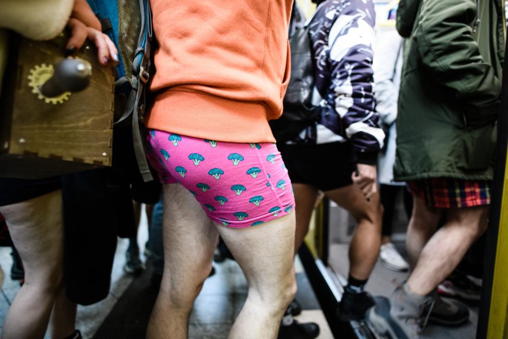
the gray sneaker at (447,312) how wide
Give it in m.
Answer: My estimate is 0.110 m.
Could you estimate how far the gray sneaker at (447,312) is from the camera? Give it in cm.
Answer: Around 161.0 cm.
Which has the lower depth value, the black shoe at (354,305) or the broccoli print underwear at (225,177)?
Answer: Closer: the broccoli print underwear
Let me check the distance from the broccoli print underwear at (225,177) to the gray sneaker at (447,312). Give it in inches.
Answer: approx 52.4 in
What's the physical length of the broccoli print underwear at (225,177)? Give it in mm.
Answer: It measures roughly 390 mm.
